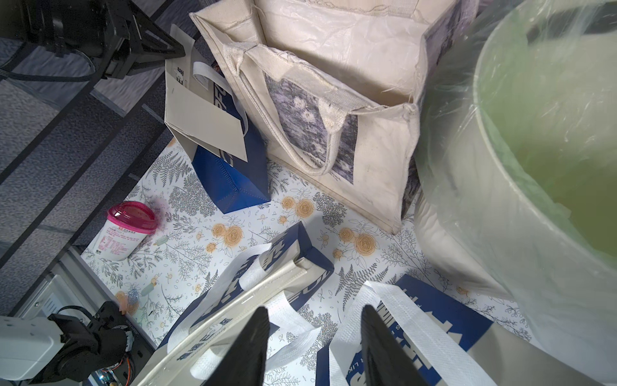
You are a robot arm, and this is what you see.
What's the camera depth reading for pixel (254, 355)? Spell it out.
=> Three inches
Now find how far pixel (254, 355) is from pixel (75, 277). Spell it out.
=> Twenty-nine inches
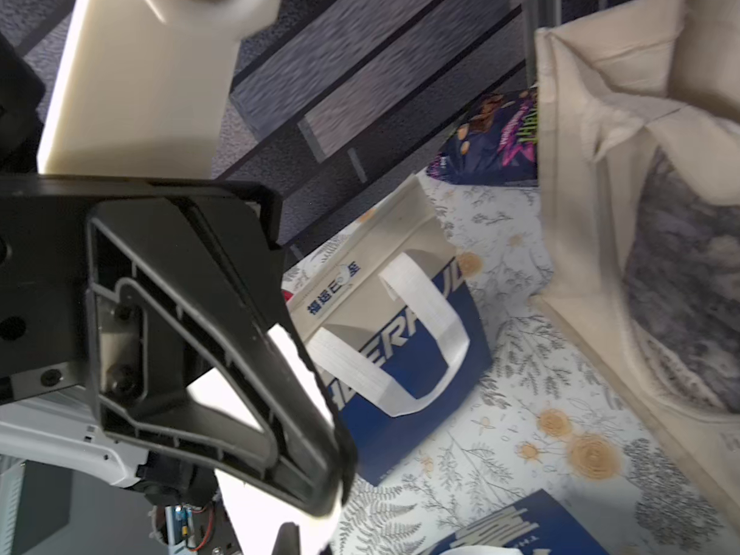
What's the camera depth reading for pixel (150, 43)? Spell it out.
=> Four inches
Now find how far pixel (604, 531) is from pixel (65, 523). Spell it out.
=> Thirty inches
